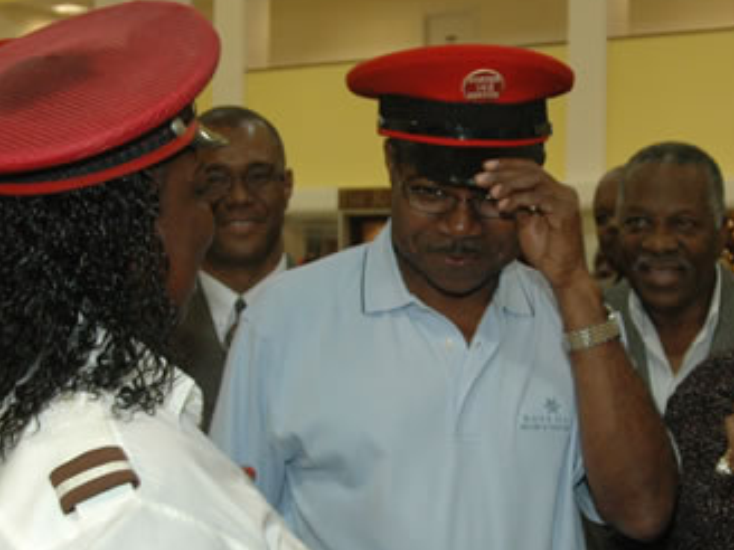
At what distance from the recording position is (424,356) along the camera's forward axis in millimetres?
2196

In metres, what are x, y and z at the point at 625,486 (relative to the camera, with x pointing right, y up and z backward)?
(0.46, -0.37, -2.10)

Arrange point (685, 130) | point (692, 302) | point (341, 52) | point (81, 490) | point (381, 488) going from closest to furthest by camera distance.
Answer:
point (81, 490), point (381, 488), point (692, 302), point (685, 130), point (341, 52)

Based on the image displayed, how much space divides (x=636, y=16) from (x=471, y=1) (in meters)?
2.10

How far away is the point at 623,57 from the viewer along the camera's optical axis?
1095 cm

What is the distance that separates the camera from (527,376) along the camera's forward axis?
2.21 m

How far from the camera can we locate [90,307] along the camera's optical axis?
1288 mm

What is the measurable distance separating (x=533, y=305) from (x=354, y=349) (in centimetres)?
39

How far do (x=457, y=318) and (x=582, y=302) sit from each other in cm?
26

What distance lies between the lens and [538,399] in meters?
2.19

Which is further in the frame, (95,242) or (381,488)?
(381,488)

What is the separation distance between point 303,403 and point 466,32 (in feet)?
45.2

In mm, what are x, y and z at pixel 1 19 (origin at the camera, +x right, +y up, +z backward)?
(-4604, 3217, -15544)

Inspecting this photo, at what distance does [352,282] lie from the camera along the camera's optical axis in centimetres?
230

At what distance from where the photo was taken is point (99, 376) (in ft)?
4.11

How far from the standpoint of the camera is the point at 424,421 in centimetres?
213

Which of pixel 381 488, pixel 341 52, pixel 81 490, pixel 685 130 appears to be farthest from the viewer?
pixel 341 52

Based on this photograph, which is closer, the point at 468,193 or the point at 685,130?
the point at 468,193

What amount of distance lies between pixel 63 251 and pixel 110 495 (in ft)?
0.95

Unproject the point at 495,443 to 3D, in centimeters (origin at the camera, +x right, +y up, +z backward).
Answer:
(23, -30, -214)

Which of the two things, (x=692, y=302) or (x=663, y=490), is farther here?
(x=692, y=302)

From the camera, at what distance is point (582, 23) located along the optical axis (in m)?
10.9

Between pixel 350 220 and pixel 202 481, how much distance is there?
1114 centimetres
